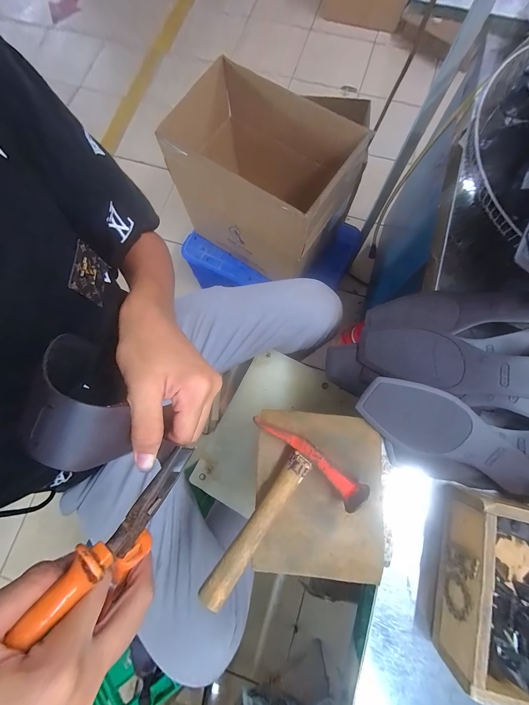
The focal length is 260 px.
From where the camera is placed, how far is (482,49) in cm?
48.7

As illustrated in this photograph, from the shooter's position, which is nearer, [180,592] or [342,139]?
[180,592]

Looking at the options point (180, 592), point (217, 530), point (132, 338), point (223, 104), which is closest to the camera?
point (132, 338)

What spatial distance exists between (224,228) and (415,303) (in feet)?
2.15

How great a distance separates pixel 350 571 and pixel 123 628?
0.24m

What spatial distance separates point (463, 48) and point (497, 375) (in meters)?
0.62

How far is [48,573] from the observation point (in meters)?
0.15

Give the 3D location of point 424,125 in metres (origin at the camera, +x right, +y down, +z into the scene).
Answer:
(0.379, -0.538, 0.616)

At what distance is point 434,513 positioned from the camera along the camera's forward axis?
1.130ft

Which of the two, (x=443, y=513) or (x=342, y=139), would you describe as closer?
(x=443, y=513)

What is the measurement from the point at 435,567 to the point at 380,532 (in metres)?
0.11

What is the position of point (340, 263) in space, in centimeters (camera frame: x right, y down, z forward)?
(31.5, -36.8, 107.9)

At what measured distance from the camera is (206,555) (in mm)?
419

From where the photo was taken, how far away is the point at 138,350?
197mm

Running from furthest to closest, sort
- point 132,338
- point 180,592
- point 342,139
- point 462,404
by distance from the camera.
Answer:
point 342,139
point 180,592
point 462,404
point 132,338

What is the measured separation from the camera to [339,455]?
319mm

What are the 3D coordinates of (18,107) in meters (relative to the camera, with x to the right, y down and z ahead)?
(-0.190, -0.190, 0.201)

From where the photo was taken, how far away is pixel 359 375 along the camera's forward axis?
0.37 metres

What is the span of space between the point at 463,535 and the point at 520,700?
0.14m

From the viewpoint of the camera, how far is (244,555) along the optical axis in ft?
0.95

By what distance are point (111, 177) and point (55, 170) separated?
61 millimetres

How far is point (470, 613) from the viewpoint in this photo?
268 millimetres

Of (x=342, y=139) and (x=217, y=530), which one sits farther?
(x=342, y=139)
